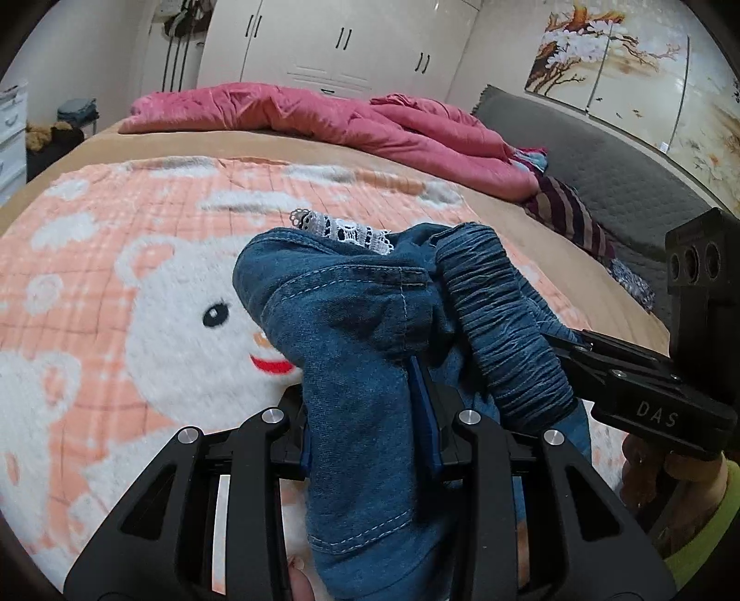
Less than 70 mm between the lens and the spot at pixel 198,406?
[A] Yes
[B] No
[B] No
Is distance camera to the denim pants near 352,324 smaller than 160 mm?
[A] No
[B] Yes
[B] Yes
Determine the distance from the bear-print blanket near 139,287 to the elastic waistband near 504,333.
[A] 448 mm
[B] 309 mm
[B] 309 mm
